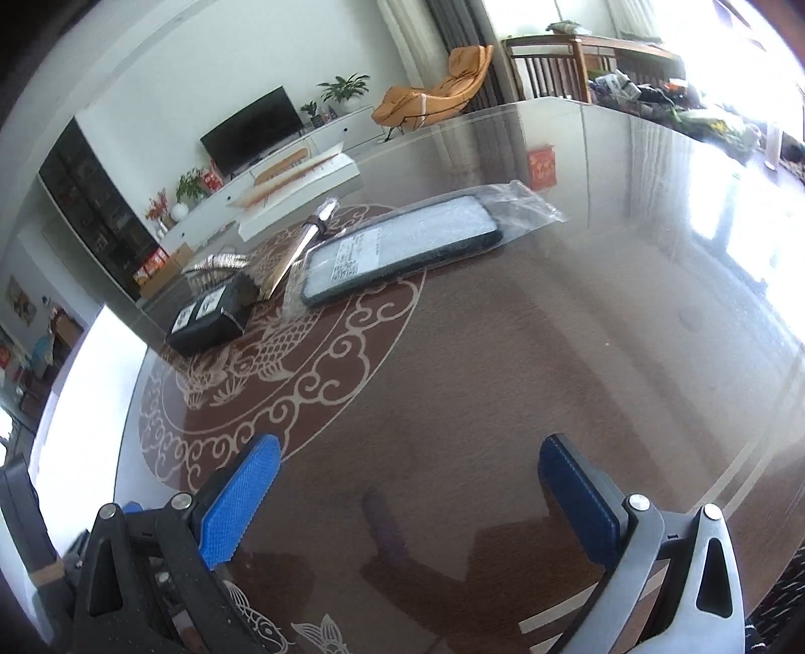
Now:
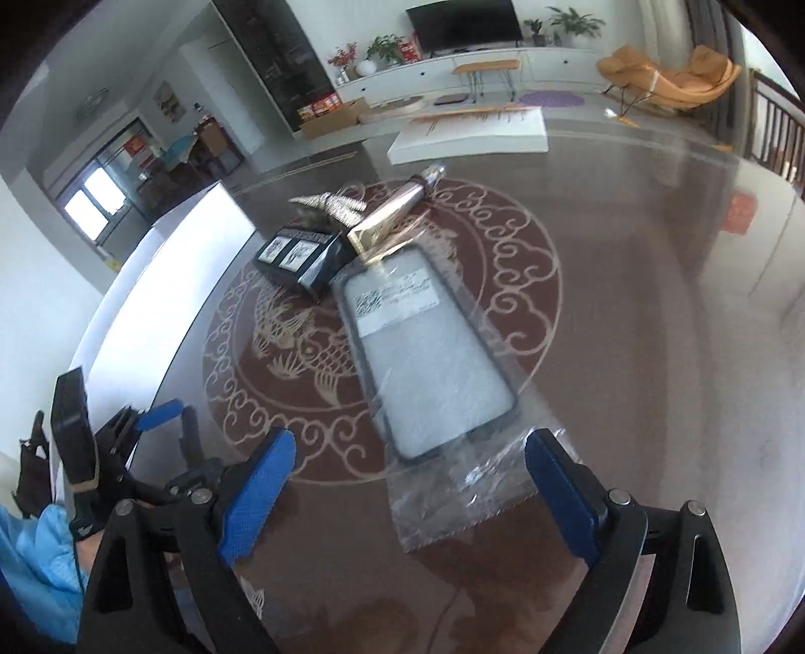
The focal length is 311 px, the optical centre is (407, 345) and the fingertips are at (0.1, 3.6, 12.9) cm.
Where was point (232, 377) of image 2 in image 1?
[180, 442]
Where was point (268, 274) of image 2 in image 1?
[181, 348]
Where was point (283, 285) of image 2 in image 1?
[196, 351]
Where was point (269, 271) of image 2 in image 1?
[183, 341]
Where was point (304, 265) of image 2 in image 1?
[220, 302]
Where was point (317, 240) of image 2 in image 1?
[222, 285]
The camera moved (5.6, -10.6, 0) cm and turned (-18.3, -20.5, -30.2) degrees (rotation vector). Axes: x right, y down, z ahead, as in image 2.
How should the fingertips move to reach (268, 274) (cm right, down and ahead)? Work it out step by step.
Same point in image 1: (181, 348)
Lens distortion: too large to triangulate
Depth ≈ 27.6 cm
Right of the camera ≈ -13.5 cm
Down from the camera ≈ -6.9 cm
From the fingertips = (right, down, depth) − fingertips = (-13.5, -6.9, 27.6) − (0.1, 3.6, 12.9) = (-13.6, -10.5, 14.7) cm
Between the fingers? no
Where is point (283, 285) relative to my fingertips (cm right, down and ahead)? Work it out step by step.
Same point in image 1: (196, 351)
Lens distortion: too large to triangulate
Depth ≈ 28.5 cm
Right of the camera ≈ -12.3 cm
Down from the camera ≈ -5.9 cm
From the fingertips = (right, down, depth) − fingertips = (-12.3, -5.9, 28.5) − (0.1, 3.6, 12.9) = (-12.4, -9.5, 15.6) cm
Between the fingers? no
